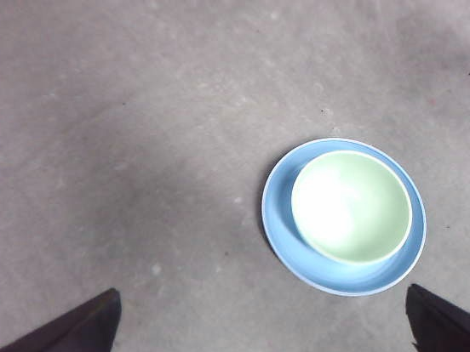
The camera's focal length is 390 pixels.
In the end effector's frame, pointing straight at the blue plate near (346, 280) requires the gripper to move down.
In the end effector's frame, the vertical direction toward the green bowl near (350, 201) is down.
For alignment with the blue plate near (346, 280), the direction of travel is right.
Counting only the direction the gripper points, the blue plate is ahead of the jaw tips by 28.4 centimeters.
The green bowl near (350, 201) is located 38.7 centimeters from the end effector's fingertips.
